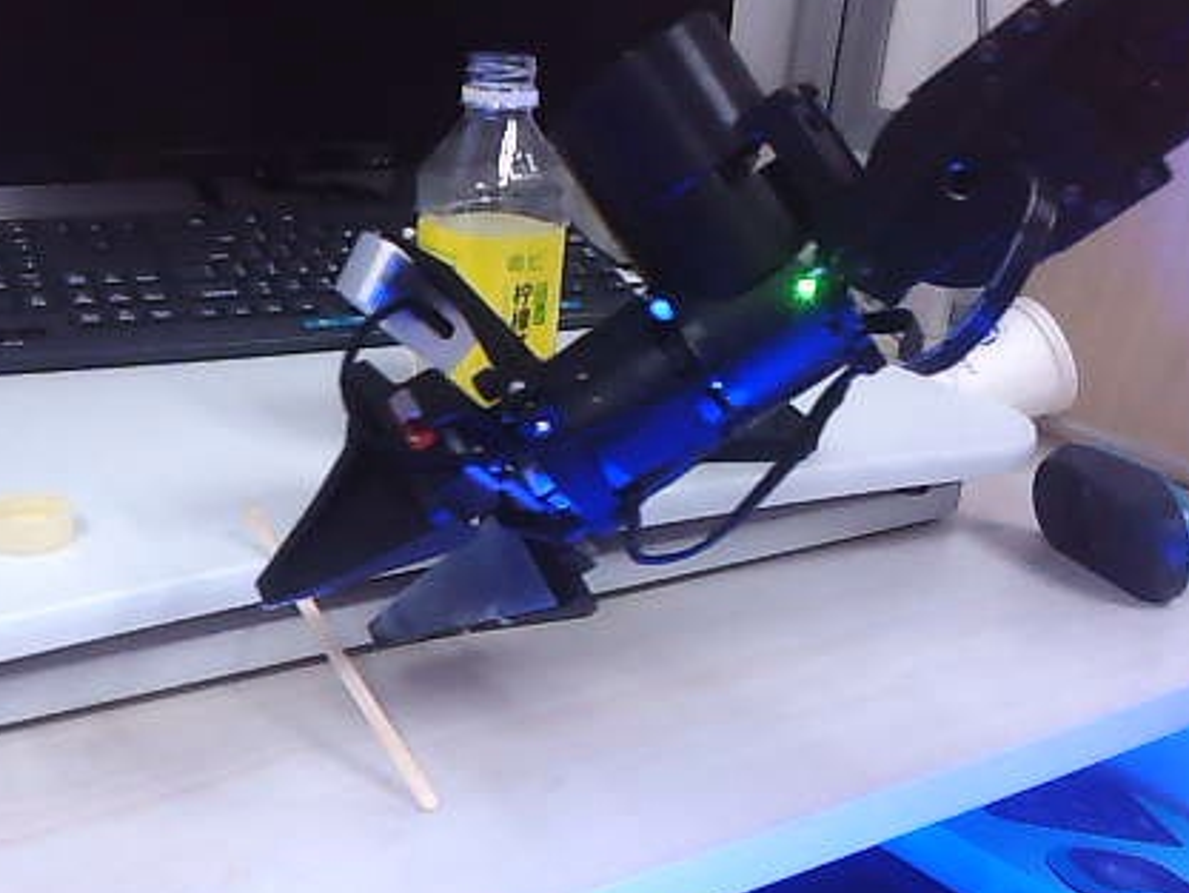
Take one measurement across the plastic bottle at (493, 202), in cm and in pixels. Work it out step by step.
Actual size: about 6.6 cm
Edge pixels: (416, 196), (567, 208)
Apparent size = sqrt((567 - 416)^2 + (208 - 196)^2) = 151 px
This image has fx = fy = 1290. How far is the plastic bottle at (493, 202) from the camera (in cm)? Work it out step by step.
Depth = focal length * actual size / apparent size = 1290 * 6.6 / 151 = 56.4 cm
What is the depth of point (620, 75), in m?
0.38
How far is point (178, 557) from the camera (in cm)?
50.0
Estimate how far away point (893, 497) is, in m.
0.66
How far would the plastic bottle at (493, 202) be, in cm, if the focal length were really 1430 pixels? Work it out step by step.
Depth = focal length * actual size / apparent size = 1430 * 6.6 / 151 = 62.5 cm
